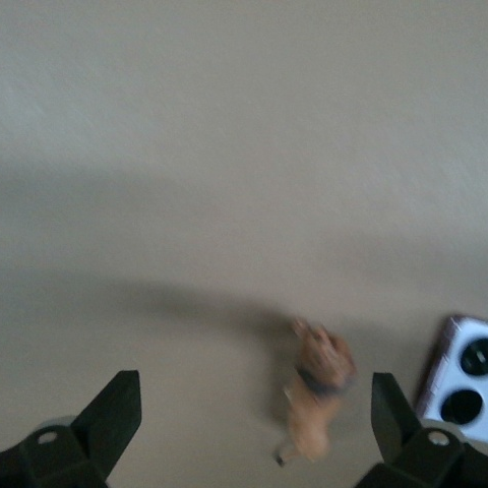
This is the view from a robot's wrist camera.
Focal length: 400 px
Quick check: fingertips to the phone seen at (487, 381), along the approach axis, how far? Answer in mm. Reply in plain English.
The along-axis distance from the fingertips to the phone seen at (487, 381) works out to 108 mm.
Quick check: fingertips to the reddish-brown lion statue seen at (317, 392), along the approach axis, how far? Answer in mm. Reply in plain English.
The along-axis distance from the fingertips to the reddish-brown lion statue seen at (317, 392) works out to 67 mm.
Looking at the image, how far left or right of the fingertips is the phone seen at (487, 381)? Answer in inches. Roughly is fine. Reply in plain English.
Measured left/right from the fingertips, the phone seen at (487, 381) sits 6 in right.
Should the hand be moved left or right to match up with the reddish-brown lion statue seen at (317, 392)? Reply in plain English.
From the hand's current position, the reddish-brown lion statue seen at (317, 392) is to the right.
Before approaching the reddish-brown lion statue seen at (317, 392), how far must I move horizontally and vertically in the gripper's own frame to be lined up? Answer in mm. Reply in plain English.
The in-plane displacement from the gripper axis to the reddish-brown lion statue seen at (317, 392) amounts to 32 mm right and 30 mm down.
